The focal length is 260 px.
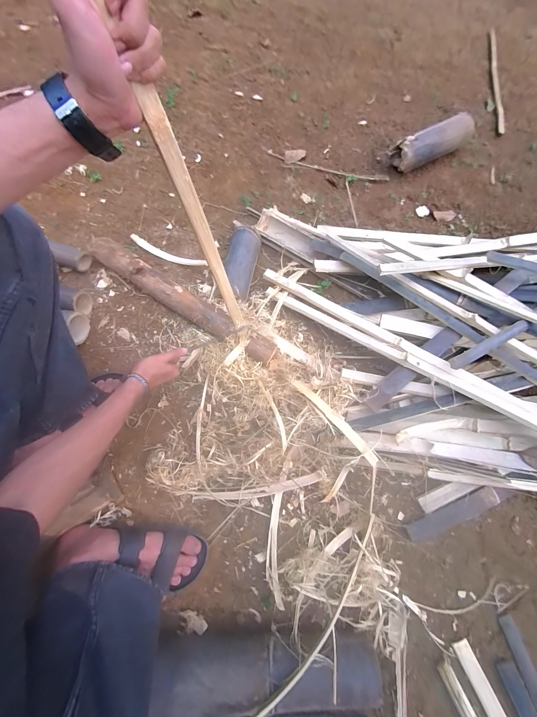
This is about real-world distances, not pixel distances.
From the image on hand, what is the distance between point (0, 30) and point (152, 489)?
5.965ft

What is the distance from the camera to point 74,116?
242 millimetres

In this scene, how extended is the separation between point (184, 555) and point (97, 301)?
652 millimetres

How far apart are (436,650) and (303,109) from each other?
5.573ft

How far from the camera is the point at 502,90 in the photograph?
3.802 feet

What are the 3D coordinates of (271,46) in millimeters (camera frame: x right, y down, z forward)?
(14, -1435, 1191)

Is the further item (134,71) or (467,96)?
(467,96)

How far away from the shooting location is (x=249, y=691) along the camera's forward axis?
1.336 ft

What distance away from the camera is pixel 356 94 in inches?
43.82

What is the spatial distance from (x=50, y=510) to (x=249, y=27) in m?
1.938

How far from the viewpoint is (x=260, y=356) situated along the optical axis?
663 millimetres

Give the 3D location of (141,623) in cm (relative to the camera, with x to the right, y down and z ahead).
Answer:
(-17.3, 36.2, 35.3)

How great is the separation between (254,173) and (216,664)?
1.280 meters

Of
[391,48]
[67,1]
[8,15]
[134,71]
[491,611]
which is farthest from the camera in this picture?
[391,48]

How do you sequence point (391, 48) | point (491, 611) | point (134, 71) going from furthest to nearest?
point (391, 48)
point (491, 611)
point (134, 71)

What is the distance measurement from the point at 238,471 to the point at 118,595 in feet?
0.864

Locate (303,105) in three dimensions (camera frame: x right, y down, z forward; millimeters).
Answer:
(147, -1055, 1077)

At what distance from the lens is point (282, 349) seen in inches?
27.76

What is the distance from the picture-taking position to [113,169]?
0.891 m

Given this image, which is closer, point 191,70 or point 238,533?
point 238,533

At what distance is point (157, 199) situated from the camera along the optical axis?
85.2 cm

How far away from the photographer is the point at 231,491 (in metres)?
0.570

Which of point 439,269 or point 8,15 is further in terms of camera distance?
point 8,15
